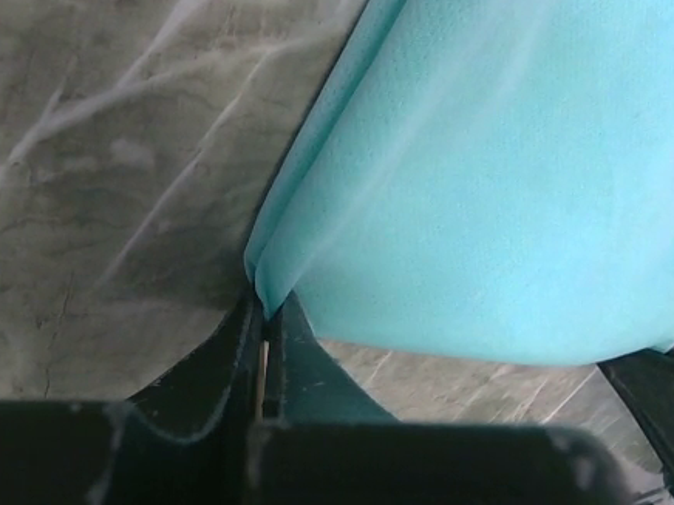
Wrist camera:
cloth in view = yes
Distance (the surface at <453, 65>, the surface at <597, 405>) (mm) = 272
